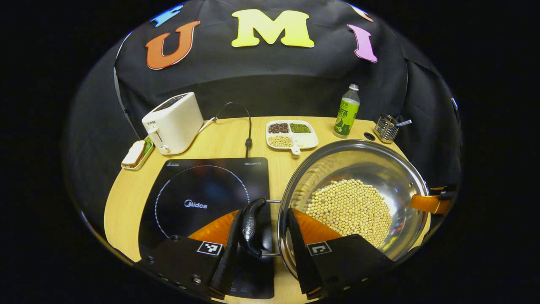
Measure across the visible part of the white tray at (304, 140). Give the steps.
Physical span: about 15.5 cm
Opposite edges: (266, 137), (317, 137)
Apparent span = 317 - 266 = 51 px
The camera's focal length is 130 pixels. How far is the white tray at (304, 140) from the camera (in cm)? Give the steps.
Distance = focal length * physical span / apparent span = 130 * 15.5 / 51 = 39.5 cm
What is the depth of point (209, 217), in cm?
18.3
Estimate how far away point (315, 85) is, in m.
0.485
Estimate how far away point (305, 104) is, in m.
0.549
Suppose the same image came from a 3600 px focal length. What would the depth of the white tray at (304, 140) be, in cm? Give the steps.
Distance = focal length * physical span / apparent span = 3600 * 15.5 / 51 = 1094.1 cm
